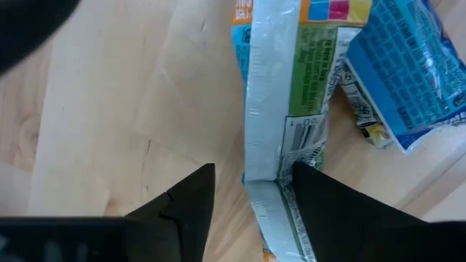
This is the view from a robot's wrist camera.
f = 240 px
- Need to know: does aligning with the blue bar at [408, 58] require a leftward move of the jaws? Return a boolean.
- False
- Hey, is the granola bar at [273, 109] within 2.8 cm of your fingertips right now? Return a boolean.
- False
